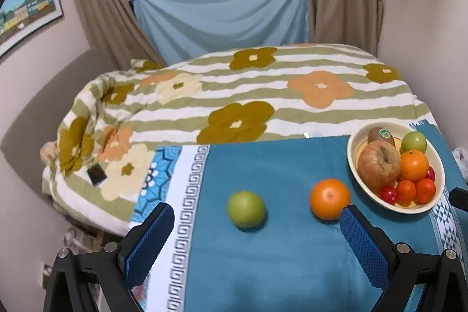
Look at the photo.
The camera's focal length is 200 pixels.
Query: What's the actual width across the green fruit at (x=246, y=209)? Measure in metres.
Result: Roughly 0.055 metres.
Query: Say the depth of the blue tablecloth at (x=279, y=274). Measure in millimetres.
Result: Roughly 223 millimetres.
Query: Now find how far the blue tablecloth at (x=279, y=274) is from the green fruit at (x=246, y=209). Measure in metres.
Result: Roughly 0.099 metres.
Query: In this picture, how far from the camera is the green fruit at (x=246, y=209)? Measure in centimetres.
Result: Roughly 24.7 centimetres.
